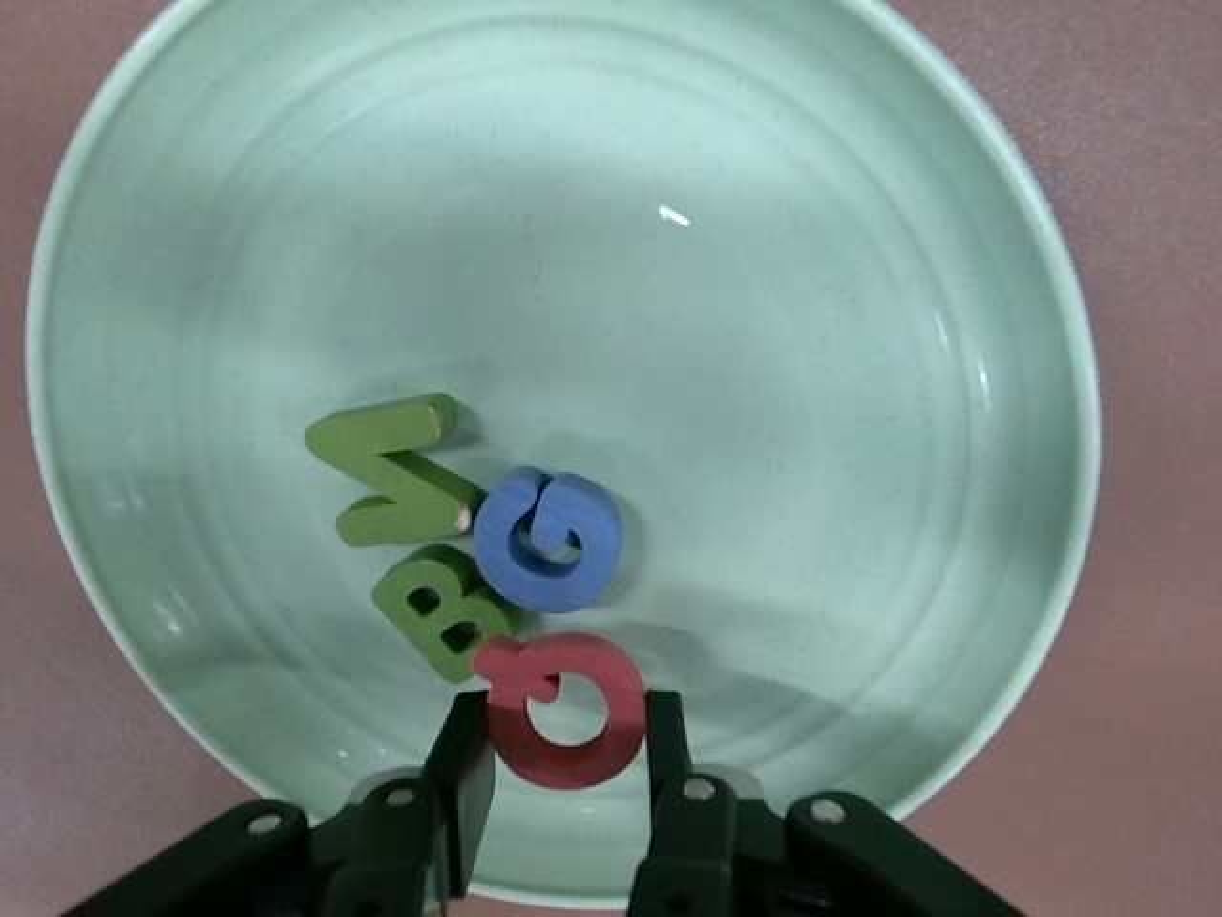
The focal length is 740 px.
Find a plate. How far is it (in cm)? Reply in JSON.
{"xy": [722, 262], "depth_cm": 13.8}
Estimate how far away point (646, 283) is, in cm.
14.2
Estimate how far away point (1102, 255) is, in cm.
13.3
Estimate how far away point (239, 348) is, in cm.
15.7
